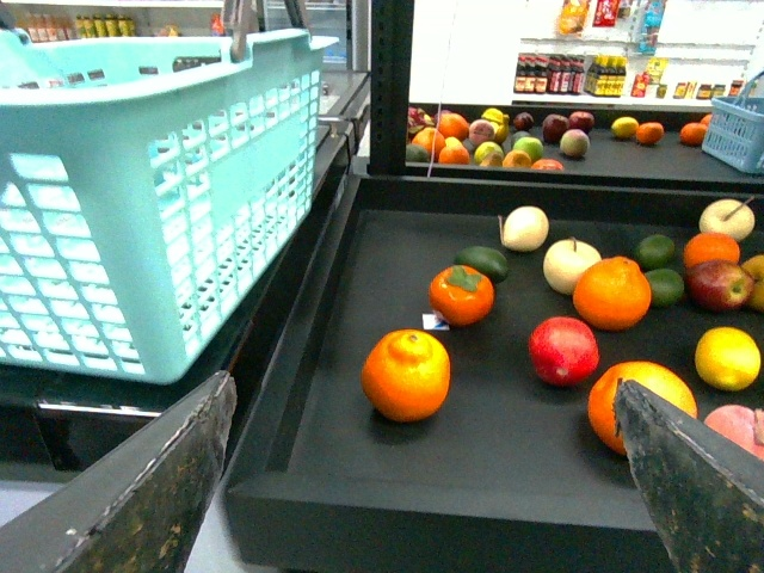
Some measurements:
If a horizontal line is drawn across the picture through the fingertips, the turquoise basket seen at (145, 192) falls above it.
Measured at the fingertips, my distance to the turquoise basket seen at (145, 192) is 0.200 metres.
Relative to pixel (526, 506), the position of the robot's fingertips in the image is higher.
